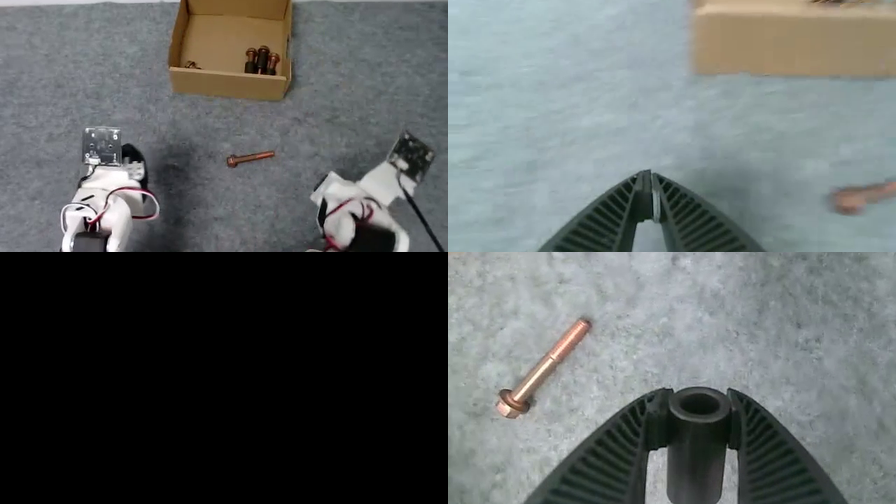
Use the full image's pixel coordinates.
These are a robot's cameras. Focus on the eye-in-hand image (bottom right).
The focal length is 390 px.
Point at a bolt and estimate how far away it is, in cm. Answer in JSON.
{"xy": [544, 370], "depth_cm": 23.6}
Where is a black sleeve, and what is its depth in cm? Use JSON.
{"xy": [697, 453], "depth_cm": 12.1}
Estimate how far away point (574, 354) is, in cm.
24.2
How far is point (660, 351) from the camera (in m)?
0.229
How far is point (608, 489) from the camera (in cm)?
8.7
